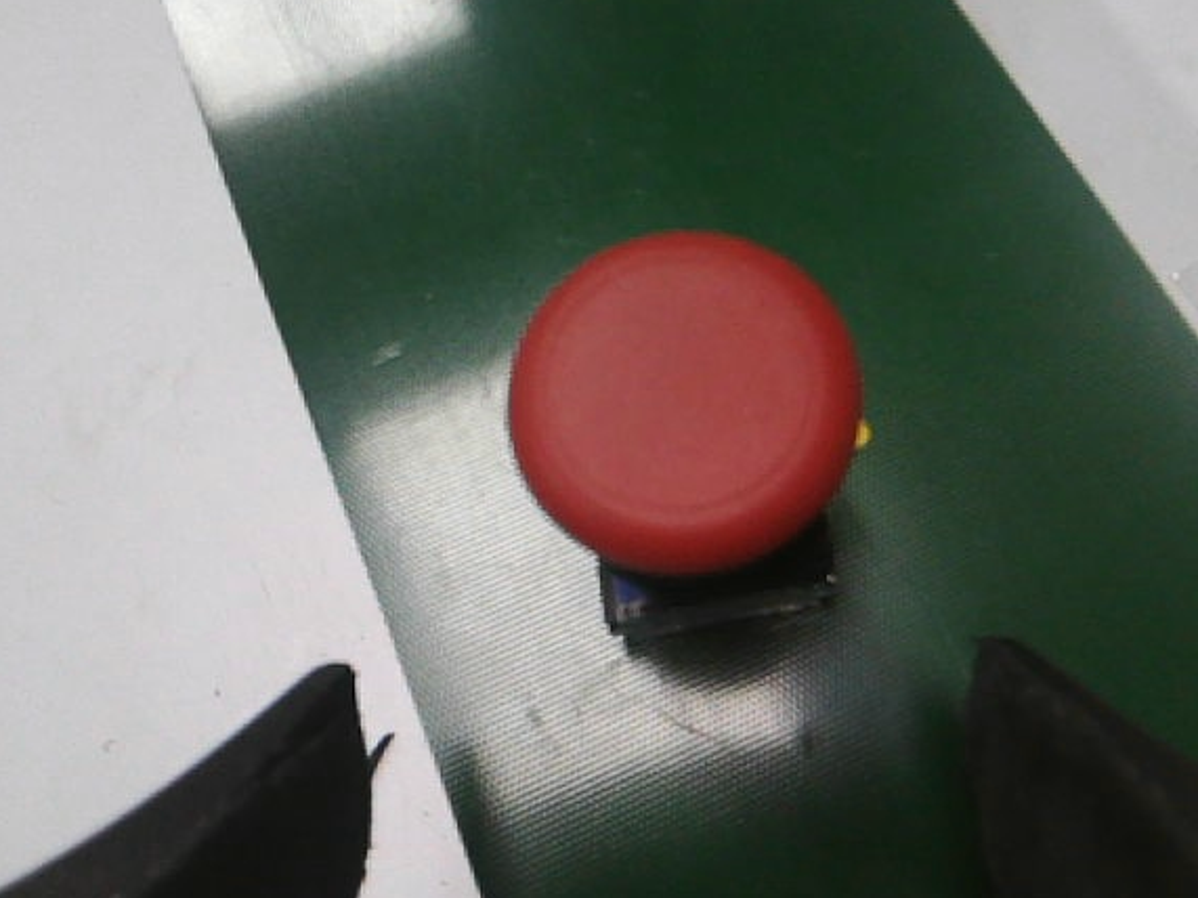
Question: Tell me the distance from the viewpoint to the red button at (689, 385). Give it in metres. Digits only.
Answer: 0.088

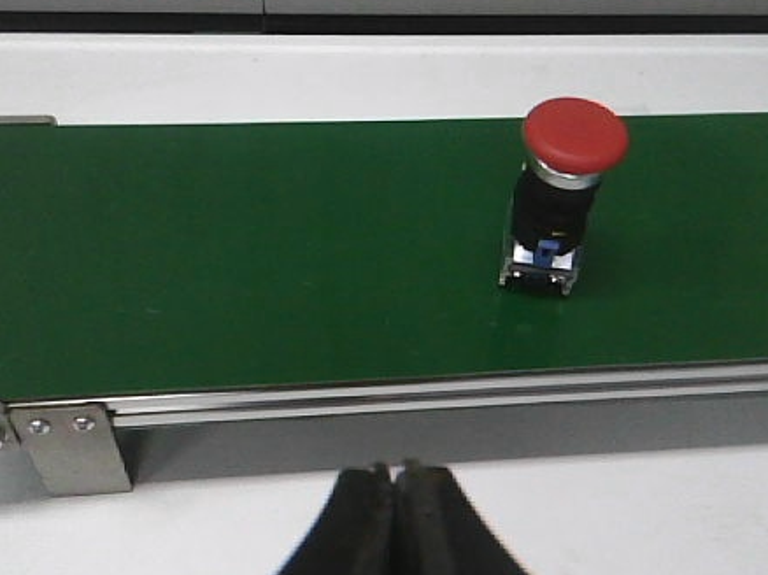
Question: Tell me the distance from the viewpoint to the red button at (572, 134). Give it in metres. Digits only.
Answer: 0.299

